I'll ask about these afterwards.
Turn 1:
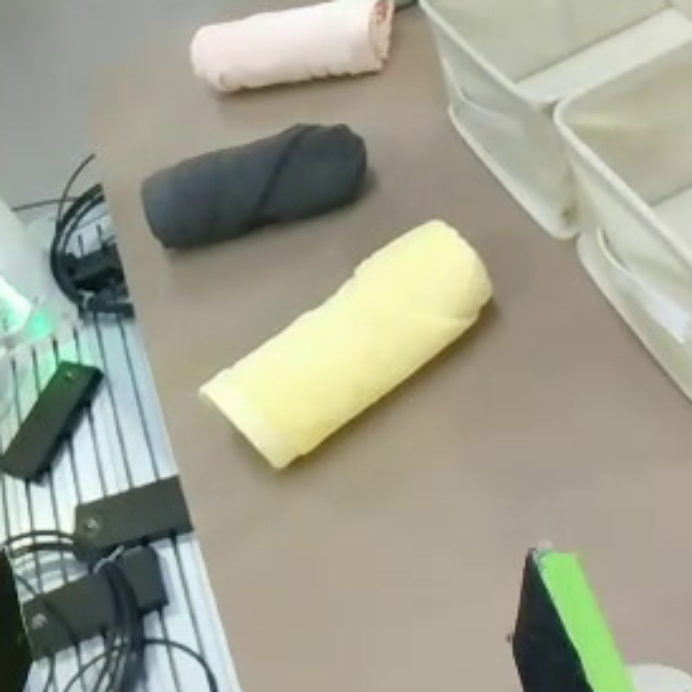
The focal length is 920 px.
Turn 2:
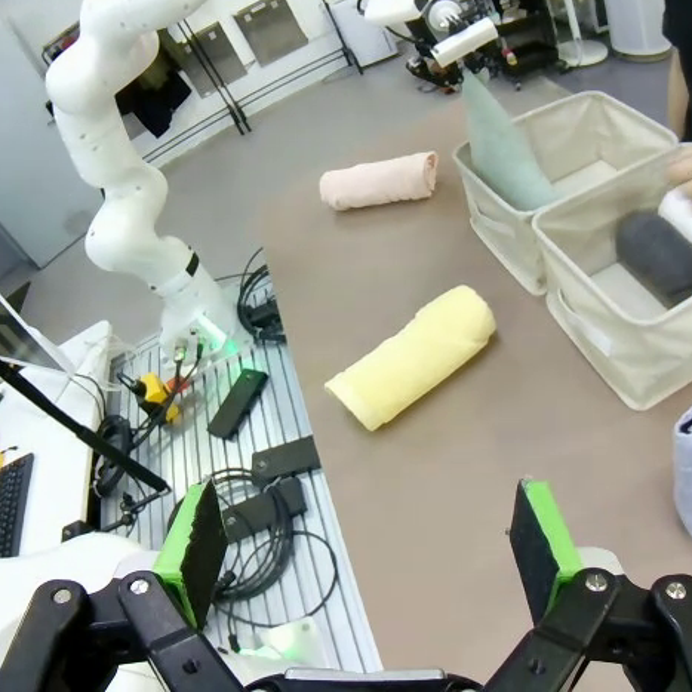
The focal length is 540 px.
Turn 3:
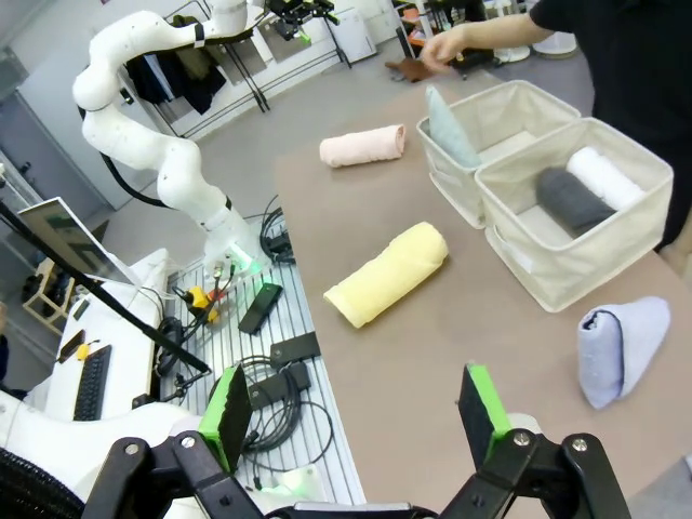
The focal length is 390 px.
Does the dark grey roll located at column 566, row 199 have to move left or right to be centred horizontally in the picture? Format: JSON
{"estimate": "left"}

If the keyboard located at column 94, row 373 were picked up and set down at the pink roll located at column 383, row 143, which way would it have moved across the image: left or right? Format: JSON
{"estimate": "right"}

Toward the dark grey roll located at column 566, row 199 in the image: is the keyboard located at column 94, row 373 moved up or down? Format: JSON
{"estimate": "up"}

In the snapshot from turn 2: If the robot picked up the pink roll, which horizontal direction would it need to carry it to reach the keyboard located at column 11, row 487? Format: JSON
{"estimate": "left"}

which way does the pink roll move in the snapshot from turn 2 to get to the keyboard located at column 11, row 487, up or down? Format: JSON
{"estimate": "down"}

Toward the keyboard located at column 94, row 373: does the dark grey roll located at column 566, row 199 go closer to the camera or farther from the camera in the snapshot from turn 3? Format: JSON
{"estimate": "farther"}

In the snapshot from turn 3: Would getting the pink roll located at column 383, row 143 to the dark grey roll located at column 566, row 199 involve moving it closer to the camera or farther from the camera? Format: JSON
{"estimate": "closer"}

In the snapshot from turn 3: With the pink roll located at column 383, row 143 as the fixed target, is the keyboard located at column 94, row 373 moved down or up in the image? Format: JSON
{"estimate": "up"}

